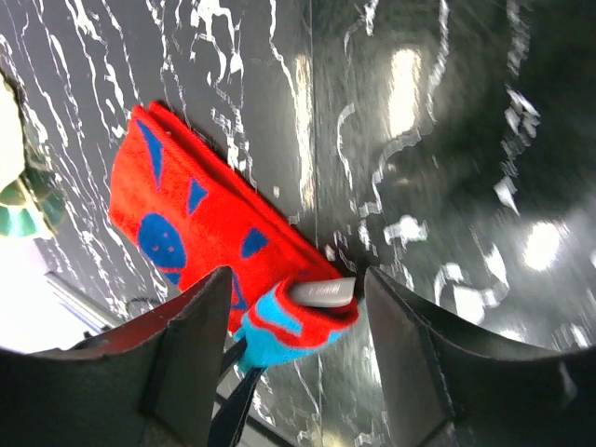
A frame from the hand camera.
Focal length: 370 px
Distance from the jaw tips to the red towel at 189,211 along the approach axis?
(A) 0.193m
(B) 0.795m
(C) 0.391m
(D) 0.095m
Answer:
(D)
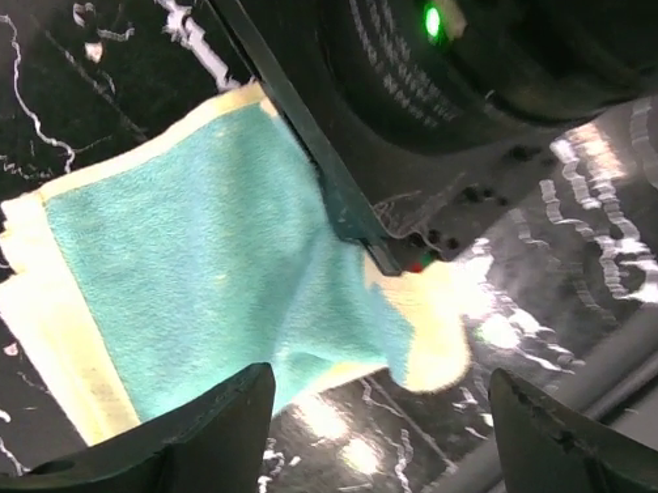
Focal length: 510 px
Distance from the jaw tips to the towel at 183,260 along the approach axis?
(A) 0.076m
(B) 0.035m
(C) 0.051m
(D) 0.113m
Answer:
(A)
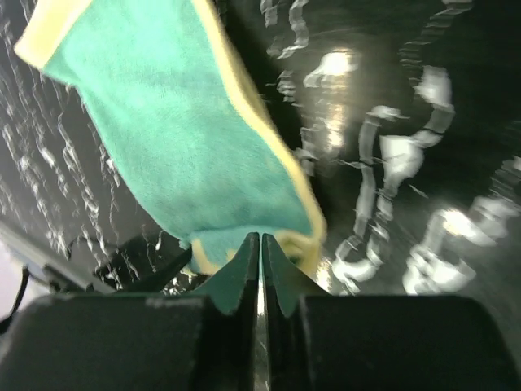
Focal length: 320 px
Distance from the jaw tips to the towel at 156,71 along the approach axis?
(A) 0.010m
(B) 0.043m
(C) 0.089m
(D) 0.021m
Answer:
(C)
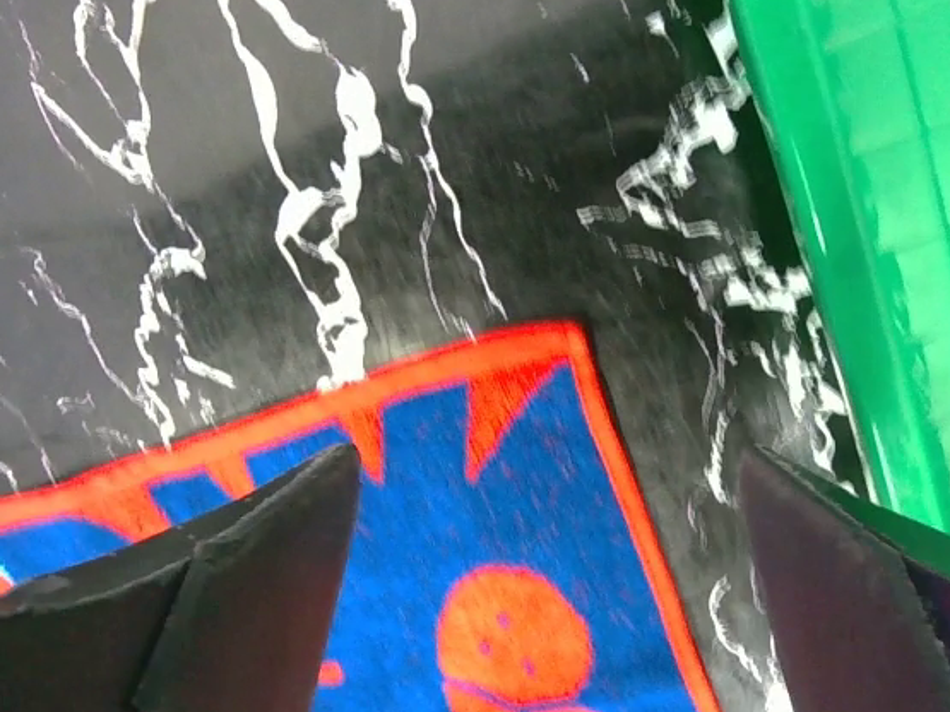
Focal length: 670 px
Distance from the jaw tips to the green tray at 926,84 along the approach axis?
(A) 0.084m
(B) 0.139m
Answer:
(A)
